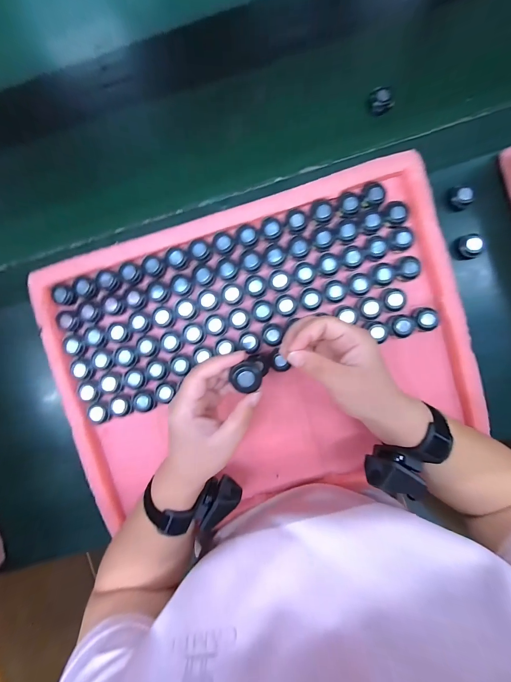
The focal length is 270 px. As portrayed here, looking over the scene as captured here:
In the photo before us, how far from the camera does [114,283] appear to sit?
1.107 ft

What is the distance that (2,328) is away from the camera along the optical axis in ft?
1.533

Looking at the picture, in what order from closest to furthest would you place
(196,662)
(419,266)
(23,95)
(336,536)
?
1. (196,662)
2. (336,536)
3. (419,266)
4. (23,95)

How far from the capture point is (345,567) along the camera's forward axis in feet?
0.754

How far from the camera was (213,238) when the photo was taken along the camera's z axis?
330 mm

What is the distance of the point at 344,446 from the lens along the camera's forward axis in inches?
13.27

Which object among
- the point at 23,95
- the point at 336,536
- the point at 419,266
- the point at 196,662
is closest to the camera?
the point at 196,662

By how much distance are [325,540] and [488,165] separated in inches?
18.63

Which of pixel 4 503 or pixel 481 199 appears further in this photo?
pixel 4 503

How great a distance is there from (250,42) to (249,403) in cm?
52.2

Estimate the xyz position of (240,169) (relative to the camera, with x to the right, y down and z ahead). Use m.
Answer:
(-0.024, -0.276, 0.433)

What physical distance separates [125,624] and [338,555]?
0.647 ft

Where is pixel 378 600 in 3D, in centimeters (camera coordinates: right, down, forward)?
(9.4, 20.0, 20.6)

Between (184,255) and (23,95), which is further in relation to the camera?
(23,95)

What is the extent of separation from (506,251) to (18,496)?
817 millimetres

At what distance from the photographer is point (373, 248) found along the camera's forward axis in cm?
32.3

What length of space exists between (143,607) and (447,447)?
334 millimetres

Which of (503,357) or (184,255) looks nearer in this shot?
(184,255)

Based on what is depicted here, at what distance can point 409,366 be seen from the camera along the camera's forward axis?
34.8 cm

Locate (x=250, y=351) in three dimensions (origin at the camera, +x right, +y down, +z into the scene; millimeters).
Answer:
(-6, 13, 333)

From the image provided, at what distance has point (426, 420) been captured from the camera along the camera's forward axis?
254 mm

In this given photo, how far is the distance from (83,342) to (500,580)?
45.7 cm

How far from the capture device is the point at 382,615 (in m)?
0.199
